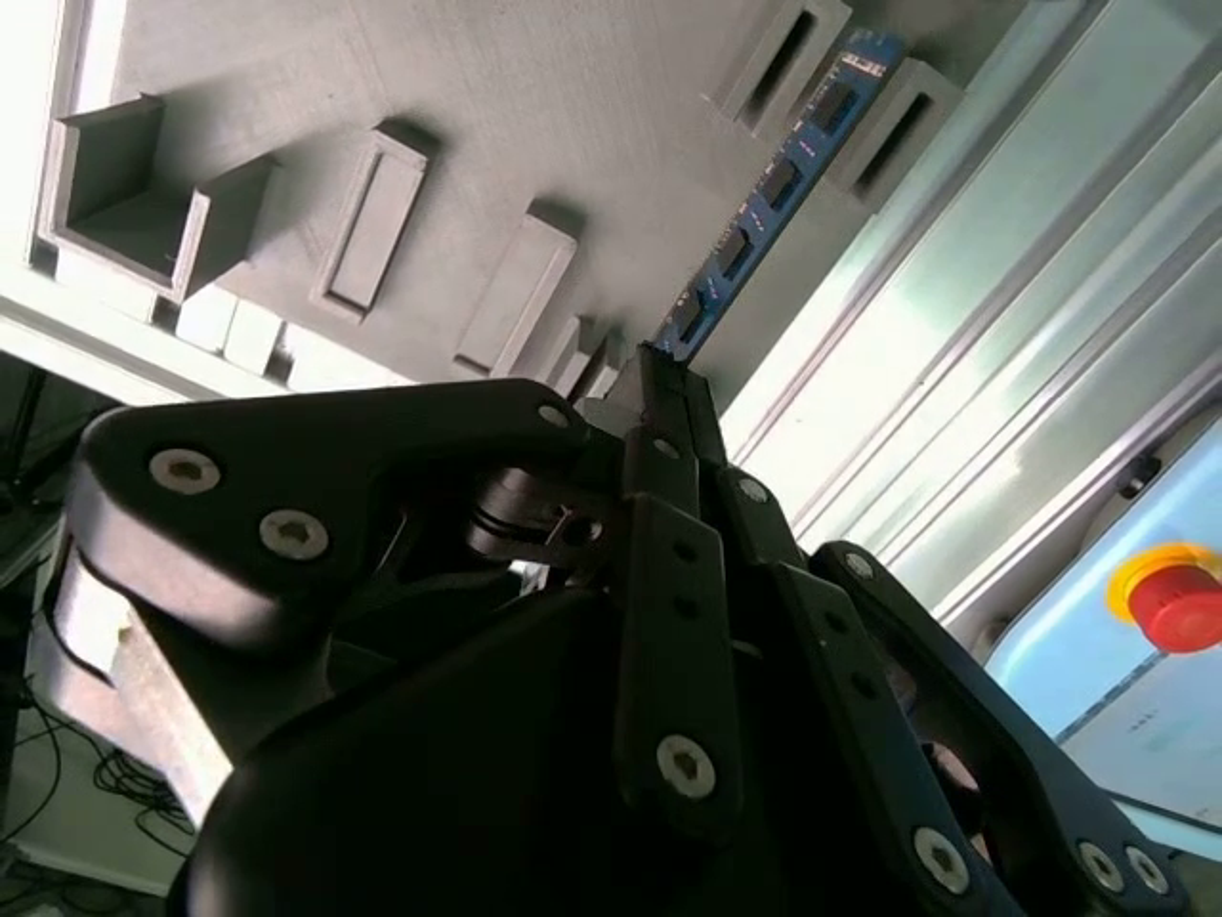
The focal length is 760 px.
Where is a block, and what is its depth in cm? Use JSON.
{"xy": [388, 176], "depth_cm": 21.1}
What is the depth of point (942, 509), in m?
0.29
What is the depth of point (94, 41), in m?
0.21
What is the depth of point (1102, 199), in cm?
22.4
